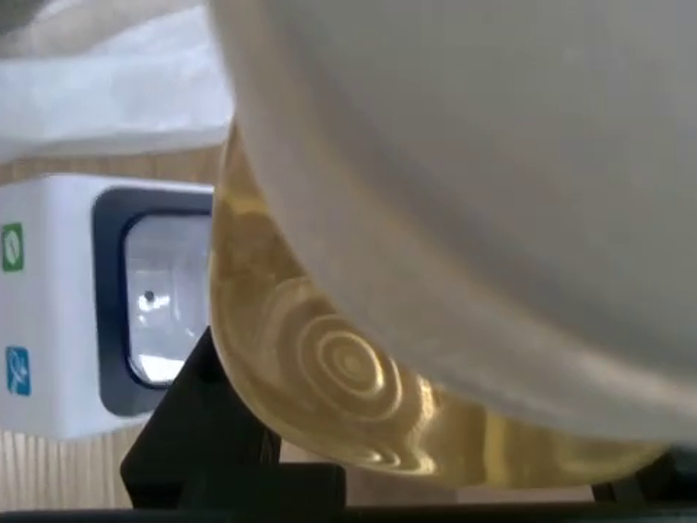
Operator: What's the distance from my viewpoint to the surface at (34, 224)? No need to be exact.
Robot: 17cm.
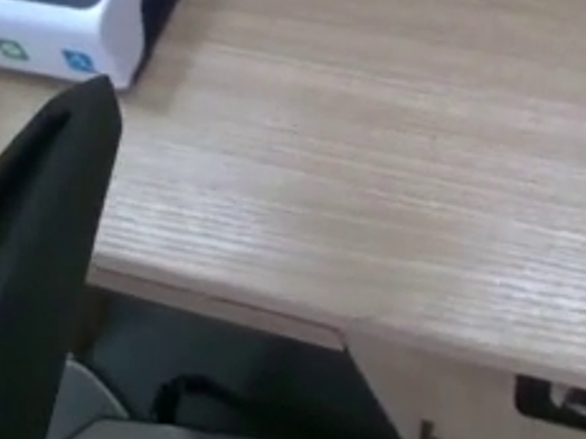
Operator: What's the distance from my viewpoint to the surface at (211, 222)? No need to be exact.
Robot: 45cm.
